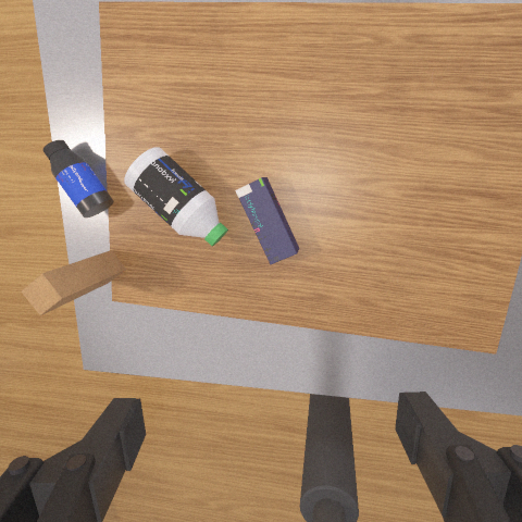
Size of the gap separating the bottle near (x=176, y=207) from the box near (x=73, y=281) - 4.2 inches
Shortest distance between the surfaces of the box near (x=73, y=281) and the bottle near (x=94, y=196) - 2.0 inches
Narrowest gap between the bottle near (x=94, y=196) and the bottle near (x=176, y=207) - 1.7 inches
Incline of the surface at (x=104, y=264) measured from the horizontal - 90 degrees
